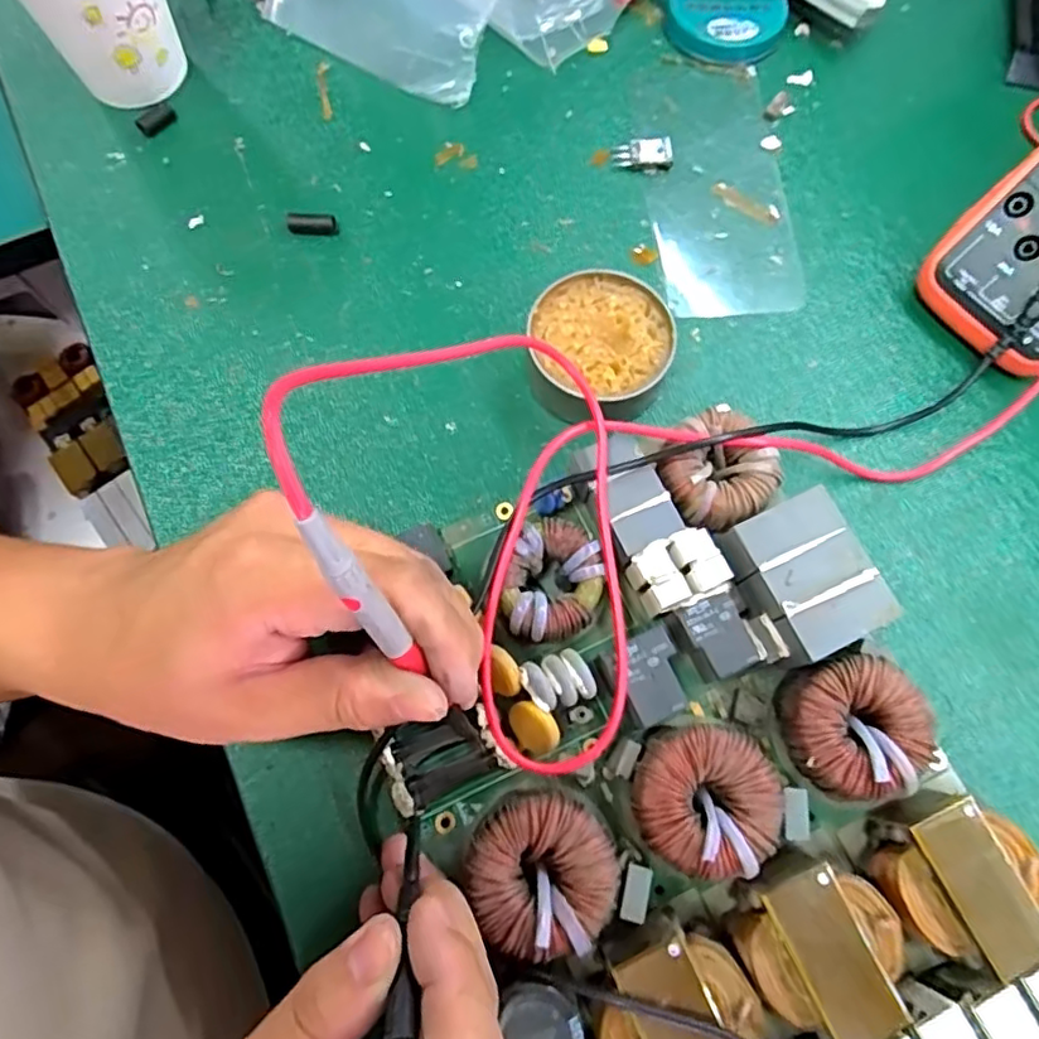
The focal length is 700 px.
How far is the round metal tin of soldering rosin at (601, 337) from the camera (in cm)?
31.3
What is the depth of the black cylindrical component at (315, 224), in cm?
34.6
